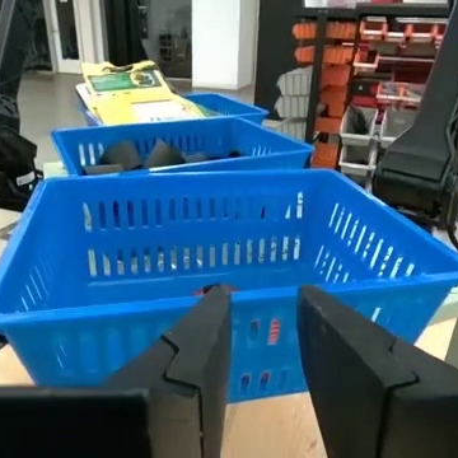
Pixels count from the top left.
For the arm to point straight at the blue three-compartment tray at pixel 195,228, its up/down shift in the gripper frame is 2.0 centimetres down.
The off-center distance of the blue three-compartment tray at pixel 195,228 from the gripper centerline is 2.5 centimetres left.
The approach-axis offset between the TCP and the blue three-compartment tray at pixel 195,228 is 11.3 centimetres.
